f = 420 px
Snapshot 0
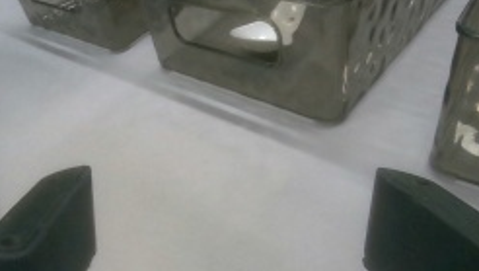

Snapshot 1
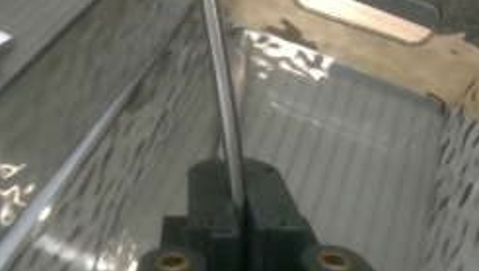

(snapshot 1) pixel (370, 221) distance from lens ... 23 centimeters
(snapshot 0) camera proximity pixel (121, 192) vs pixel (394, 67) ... pixel (121, 192)
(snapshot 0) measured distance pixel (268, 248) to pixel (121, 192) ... 9 centimeters
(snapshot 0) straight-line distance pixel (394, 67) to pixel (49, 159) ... 23 centimeters
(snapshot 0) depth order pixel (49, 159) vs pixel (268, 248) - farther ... pixel (49, 159)
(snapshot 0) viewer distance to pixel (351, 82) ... 24 centimeters
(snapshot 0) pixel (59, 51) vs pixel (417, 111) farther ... pixel (59, 51)
